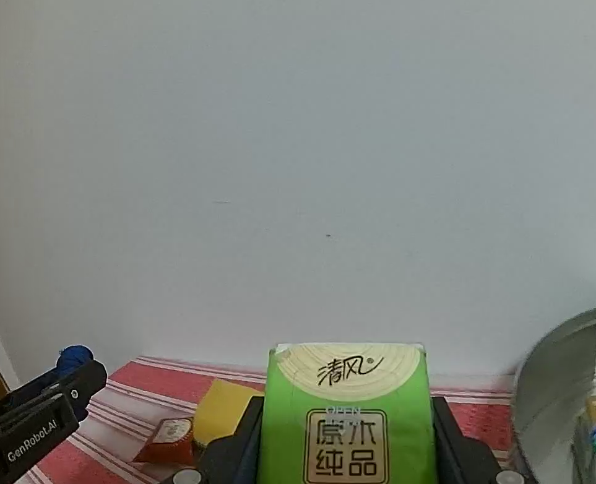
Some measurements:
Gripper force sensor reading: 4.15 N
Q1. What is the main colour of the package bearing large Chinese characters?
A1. Green.

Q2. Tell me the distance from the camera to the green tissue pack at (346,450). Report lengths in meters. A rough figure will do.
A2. 0.09 m

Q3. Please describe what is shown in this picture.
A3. A green package with Chinese writing is between the dark jaws of a gripper, with a small red packet, a yellow block and a round metal container on a striped cloth in front of a plain pale wall.

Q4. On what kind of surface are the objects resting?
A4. A red and white striped cloth.

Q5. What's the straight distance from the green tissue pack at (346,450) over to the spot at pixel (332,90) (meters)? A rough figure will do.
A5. 0.29 m

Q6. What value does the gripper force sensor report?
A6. The gripper force sensor reports 4.15 N.

